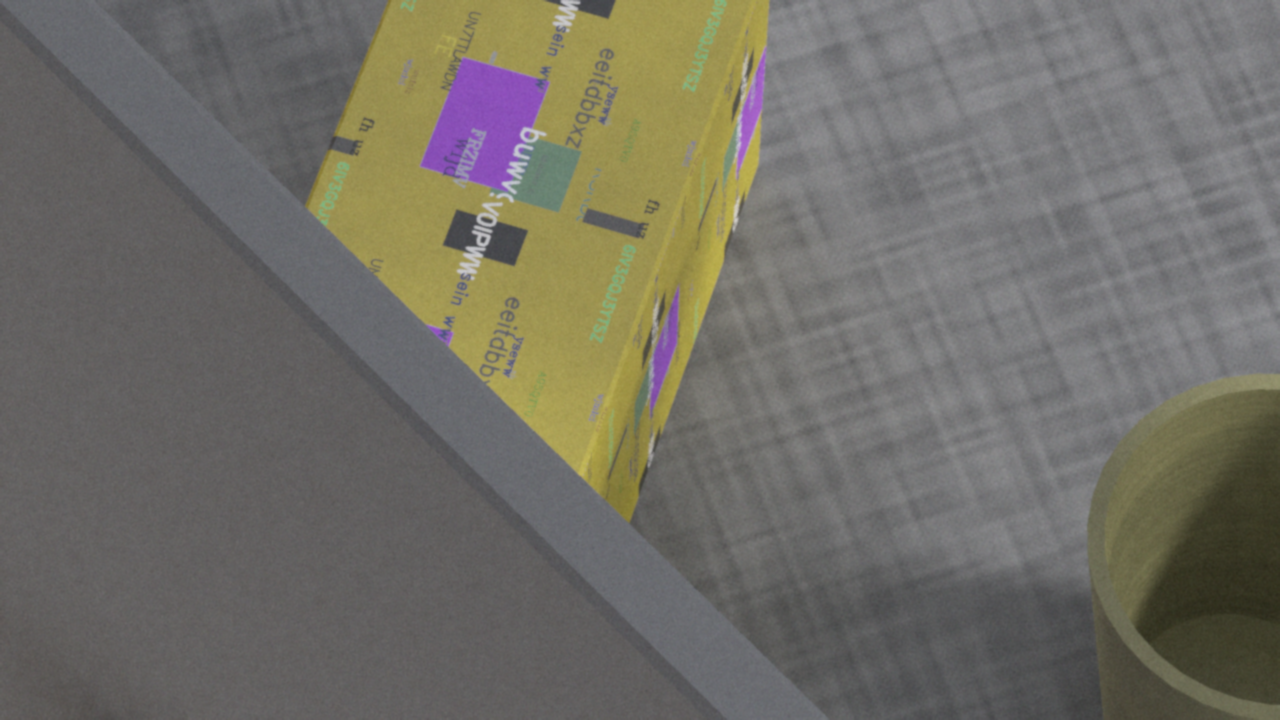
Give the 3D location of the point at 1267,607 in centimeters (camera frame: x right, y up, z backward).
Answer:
(11.4, -4.5, -95.5)

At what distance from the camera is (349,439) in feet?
1.626

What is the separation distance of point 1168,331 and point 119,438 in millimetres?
456

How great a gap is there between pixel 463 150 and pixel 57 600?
0.296 meters

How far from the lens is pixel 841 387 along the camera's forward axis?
98.4 cm

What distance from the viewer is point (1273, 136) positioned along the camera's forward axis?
101.0 centimetres

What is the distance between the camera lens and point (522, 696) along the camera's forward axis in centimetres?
50.5

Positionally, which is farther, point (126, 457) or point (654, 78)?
point (654, 78)

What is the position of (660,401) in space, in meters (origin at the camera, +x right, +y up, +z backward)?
(0.004, -0.008, -0.964)

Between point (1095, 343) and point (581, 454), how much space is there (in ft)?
0.451

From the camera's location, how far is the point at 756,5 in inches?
36.87

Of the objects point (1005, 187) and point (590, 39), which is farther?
point (1005, 187)

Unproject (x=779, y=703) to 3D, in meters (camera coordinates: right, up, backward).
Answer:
(0.012, -0.030, -0.465)

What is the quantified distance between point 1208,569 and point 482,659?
1.489 feet

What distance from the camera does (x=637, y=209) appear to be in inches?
36.00

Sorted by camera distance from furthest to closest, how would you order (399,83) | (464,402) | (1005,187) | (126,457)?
(1005,187) > (399,83) > (126,457) > (464,402)

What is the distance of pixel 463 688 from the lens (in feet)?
1.705

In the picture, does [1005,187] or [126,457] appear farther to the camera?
[1005,187]

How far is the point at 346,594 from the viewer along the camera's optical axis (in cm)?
53.1

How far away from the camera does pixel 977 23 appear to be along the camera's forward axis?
3.351 ft

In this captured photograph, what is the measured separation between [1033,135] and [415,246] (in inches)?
6.04

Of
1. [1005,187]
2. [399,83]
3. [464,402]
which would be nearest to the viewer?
[464,402]

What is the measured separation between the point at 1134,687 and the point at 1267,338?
119 millimetres
